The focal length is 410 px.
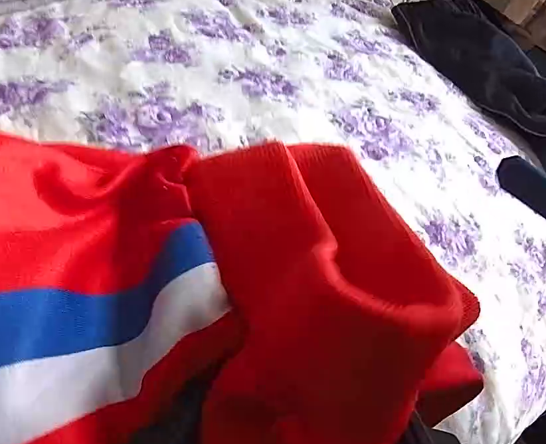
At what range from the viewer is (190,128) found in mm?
221

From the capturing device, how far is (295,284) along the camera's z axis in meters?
0.096

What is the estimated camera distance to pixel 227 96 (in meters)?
0.251

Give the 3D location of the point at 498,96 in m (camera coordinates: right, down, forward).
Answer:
(0.255, -0.157, 0.407)

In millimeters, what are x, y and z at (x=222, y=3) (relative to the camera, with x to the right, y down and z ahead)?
(-53, -223, 369)

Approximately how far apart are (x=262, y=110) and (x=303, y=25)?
19.3 centimetres

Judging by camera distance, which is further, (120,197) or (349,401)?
(120,197)

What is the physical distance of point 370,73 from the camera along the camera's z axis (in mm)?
363

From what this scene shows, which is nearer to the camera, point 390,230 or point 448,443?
point 448,443

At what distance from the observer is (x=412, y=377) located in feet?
0.264

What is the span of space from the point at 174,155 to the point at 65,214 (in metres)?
0.046

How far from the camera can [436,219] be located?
248 millimetres

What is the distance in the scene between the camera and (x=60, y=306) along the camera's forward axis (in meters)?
0.106

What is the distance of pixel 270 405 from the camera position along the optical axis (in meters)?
0.090

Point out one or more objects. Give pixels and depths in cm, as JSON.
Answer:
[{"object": "red pants", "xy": [46, 258], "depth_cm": 11.0}, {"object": "dark navy garment", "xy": [491, 65], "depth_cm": 42.0}, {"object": "bed", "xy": [298, 58], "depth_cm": 33.1}]

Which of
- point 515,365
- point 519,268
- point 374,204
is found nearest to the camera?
point 374,204

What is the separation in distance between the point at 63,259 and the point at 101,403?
0.045 meters
